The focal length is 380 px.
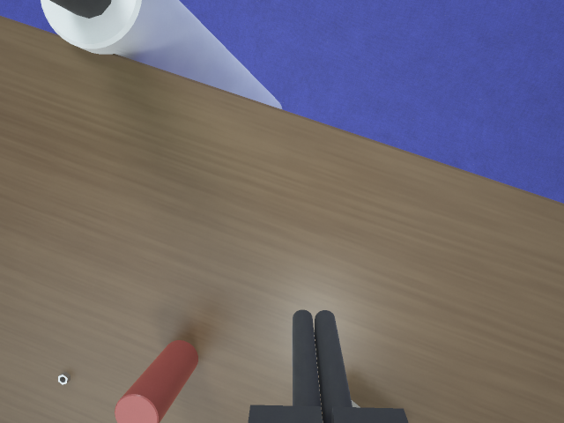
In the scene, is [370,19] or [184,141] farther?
[370,19]

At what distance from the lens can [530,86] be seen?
1.04 m

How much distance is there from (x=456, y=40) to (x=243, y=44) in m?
0.60

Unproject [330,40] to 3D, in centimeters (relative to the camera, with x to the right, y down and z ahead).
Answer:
(14.0, -48.7, 108.8)

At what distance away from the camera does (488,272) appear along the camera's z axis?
12.35 inches

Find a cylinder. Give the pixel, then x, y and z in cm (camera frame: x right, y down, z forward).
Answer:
[158,385], at (-9.5, 13.4, 29.3)

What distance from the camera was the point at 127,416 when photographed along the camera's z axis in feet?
0.92

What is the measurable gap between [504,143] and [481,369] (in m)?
0.93

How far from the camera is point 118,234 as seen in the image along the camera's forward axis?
0.35m

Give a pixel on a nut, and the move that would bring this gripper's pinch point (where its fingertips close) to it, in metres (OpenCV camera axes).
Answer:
(63, 379), offset (-0.232, 0.123, 0.230)

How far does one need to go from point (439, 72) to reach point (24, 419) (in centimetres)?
114.3

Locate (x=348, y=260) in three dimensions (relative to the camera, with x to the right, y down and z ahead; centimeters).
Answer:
(5.7, 4.2, 32.8)

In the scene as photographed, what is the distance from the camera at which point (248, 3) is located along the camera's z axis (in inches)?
43.47

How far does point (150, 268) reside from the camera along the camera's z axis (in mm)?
354

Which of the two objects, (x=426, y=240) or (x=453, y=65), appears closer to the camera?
(x=426, y=240)

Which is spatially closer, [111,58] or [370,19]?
[111,58]

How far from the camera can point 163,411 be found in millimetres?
285

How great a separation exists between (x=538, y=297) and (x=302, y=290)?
193 millimetres

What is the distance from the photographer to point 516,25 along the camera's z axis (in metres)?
1.02
